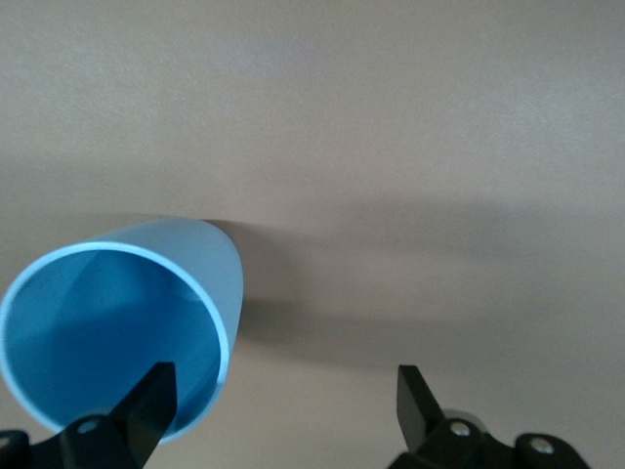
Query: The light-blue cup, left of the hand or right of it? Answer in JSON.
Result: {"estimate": "left"}
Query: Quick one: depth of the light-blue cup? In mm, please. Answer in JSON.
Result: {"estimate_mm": 193}
